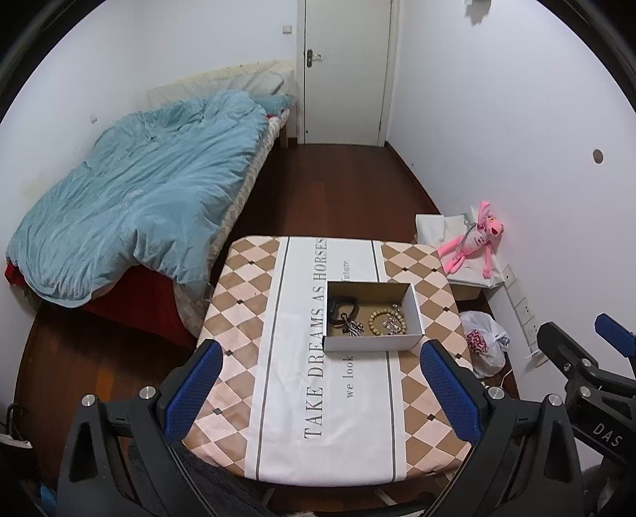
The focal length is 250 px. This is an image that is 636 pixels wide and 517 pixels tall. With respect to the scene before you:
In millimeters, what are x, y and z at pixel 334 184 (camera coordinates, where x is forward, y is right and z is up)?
(1744, 110, 640)

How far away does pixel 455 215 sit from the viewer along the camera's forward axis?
4.010ft

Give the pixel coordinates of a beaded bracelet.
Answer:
(378,320)

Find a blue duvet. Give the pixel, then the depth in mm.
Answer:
(131, 199), 649 mm

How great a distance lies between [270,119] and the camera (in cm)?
147.7

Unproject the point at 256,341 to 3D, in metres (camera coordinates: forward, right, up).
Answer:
(0.456, -0.125, -0.140)

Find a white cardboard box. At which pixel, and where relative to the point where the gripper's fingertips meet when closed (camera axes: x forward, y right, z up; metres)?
(374, 342), offset (0.281, 0.097, -0.093)

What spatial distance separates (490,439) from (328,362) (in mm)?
409

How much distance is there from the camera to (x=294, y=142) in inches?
91.68

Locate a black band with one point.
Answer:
(343, 307)

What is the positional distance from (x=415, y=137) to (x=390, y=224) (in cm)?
86.6

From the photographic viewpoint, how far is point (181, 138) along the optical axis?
3.583ft

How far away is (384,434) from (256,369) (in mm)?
261

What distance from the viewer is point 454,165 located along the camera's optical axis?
1167 millimetres

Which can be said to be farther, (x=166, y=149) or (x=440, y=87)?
(x=440, y=87)

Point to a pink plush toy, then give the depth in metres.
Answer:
(477, 243), 0.907 metres

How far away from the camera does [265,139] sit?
48.46 inches

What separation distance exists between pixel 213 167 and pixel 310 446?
2.700ft

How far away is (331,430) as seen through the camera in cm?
34.7

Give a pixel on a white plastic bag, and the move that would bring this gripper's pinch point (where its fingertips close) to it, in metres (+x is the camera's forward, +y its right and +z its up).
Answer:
[485, 342], offset (0.578, 0.601, -0.226)

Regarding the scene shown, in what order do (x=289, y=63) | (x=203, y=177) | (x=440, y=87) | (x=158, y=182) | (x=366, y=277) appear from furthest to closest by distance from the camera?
(x=289, y=63) → (x=440, y=87) → (x=158, y=182) → (x=203, y=177) → (x=366, y=277)

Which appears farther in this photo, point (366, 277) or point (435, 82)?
point (435, 82)

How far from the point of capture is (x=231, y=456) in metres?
0.30
